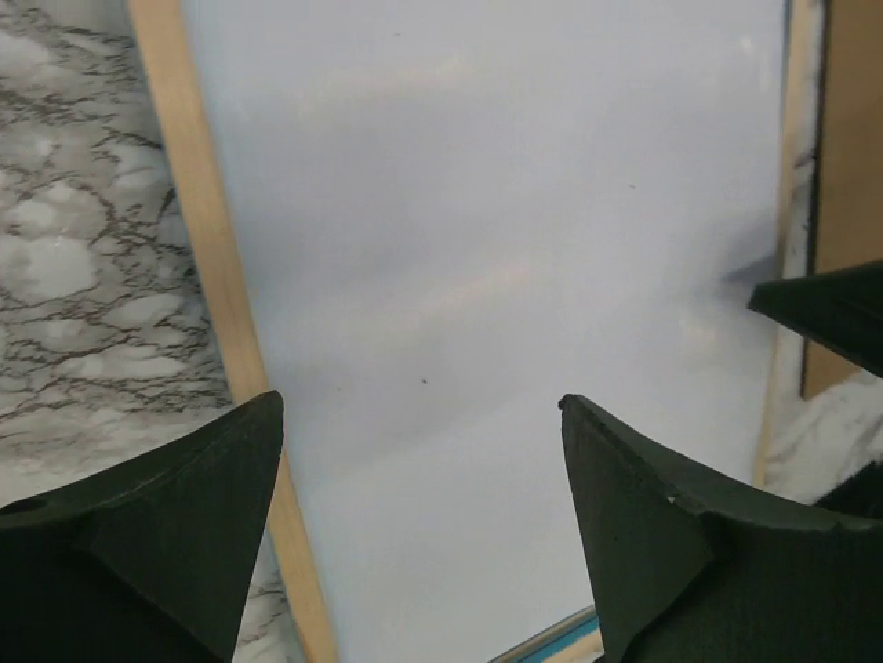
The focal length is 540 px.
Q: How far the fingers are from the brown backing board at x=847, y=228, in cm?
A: My estimate: 40.9 cm.
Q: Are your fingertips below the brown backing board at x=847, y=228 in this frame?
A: Yes.
